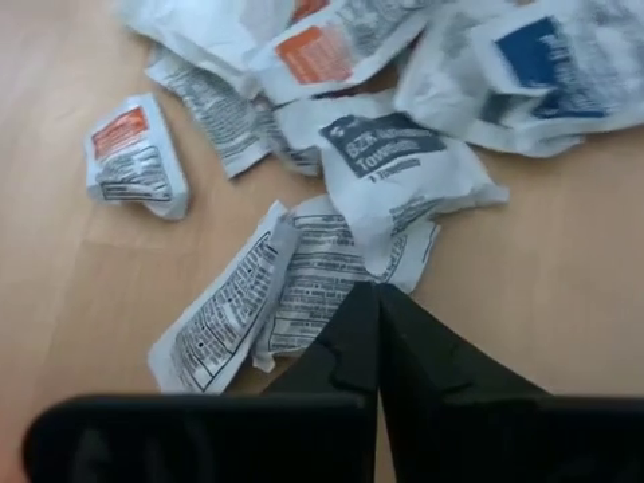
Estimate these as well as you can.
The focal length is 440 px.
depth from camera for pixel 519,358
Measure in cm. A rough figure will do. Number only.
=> 11
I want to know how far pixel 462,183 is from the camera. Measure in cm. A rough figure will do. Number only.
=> 12
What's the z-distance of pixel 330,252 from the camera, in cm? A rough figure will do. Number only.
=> 12
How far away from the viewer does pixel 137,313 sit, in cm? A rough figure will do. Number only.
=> 14
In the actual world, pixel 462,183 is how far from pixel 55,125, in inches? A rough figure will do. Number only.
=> 6
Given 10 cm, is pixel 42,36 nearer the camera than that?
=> no
